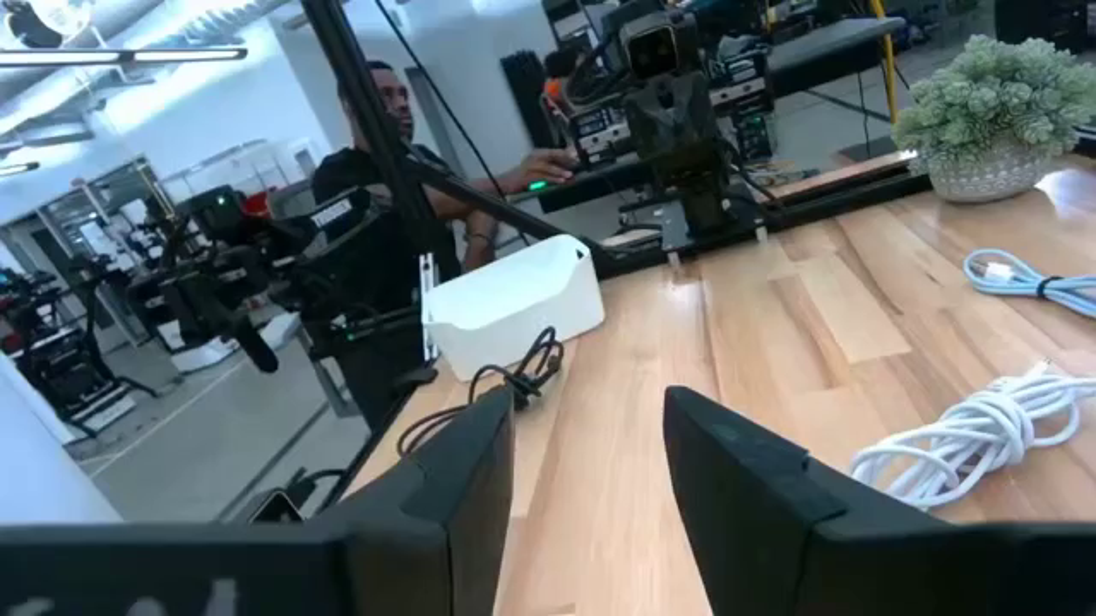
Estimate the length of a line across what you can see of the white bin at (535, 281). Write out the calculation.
Real size ≈ 18.5 cm
Edges: (435, 342), (595, 272)
Size in the image = √((595 − 435)² + (342 − 272)²) = 175 px
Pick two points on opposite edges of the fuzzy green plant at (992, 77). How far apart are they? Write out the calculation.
Real size ≈ 9.8 cm
Edges: (989, 38), (998, 144)
Size in the image = √((998 − 989)² + (144 − 38)²) = 106 px
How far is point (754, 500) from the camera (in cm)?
7.0
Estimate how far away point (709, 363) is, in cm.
46.7
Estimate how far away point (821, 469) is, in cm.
7.1
